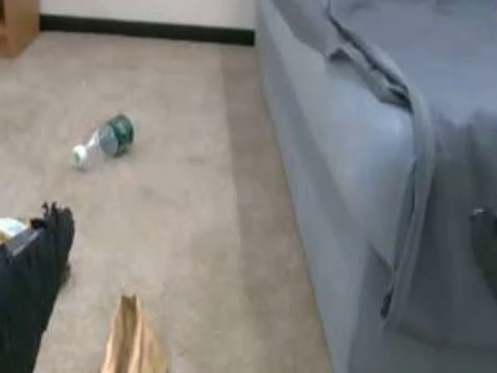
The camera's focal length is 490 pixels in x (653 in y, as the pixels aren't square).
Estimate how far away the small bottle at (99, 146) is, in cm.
102.8
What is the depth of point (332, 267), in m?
0.691
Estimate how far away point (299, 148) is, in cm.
89.3
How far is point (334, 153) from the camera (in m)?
0.607
